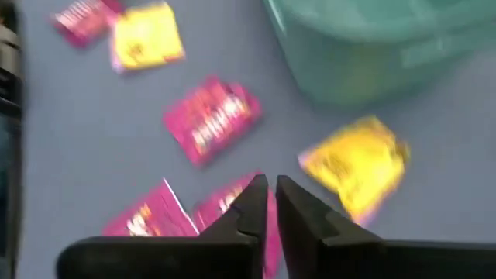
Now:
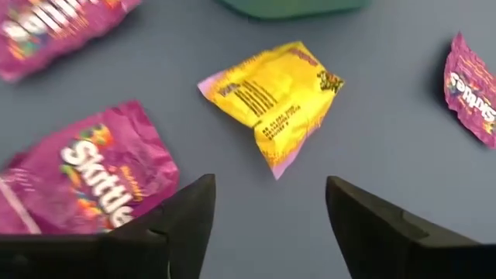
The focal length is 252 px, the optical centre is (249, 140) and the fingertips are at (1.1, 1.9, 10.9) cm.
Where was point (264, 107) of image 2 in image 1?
[345, 173]
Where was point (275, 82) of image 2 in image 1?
[353, 154]
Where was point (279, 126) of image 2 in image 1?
[357, 189]
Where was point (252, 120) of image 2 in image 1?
[337, 184]
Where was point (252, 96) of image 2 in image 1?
[336, 165]
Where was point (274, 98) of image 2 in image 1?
[353, 166]
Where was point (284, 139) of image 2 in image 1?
[361, 199]
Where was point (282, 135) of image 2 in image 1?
[360, 196]
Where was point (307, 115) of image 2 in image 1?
[380, 179]
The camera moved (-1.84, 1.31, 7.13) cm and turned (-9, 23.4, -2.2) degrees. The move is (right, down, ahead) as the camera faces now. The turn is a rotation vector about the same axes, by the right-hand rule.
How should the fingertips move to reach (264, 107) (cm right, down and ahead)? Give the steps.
In image 1: (345, 173)
Lens distortion: small
With the camera's turn undone = (345, 173) rotated by (9, -23.4, 2.2) degrees = (237, 133)
Shift in x = 237 - 264 = -27 px
Pixels from centre = 237 - 249 = -12 px
Depth = (focal length * move right - pixels from centre * move ahead) / shift = (252 * (-1.84) - (-12) * 7.13) / (-27) = (-463.68 - (-85.56)) / (-27) = -378.12 / (-27) = 14.0 cm
Right of the camera = (x - centre x) * depth / focal length = (264 - 249) * 14.0 / 252 = 0.8 cm
Down from the camera = (y - centre y) * depth / focal length = (107 - 140) * 14.0 / 252 = -1.8 cm
Offset = (right, down, depth) - fingertips = (0.8, -1.8, 14.0) - (1.1, 1.9, 10.9) = (-0.3, -3.7, 3.1) cm
Between the fingers? no
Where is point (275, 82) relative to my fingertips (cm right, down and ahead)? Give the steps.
In image 1: (353, 154)
Lens distortion: small
With the camera's turn undone = (353, 154) rotated by (9, -23.4, 2.2) degrees = (245, 116)
Shift in y = 116 - 82 = 34 px
Pixels from centre = 116 - 140 = -24 px
Depth = (focal length * move down - pixels from centre * move ahead) / shift = (252 * 1.31 - (-24) * 7.13) / 34 = (330.12 - (-171.12)) / 34 = 501.24 / 34 = 14.7 cm
Right of the camera = (x - centre x) * depth / focal length = (275 - 249) * 14.7 / 252 = 1.5 cm
Down from the camera = (y - centre y) * depth / focal length = (82 - 140) * 14.7 / 252 = -3.4 cm
Offset = (right, down, depth) - fingertips = (1.5, -3.4, 14.7) - (1.1, 1.9, 10.9) = (0.4, -5.3, 3.8) cm
Between the fingers? no
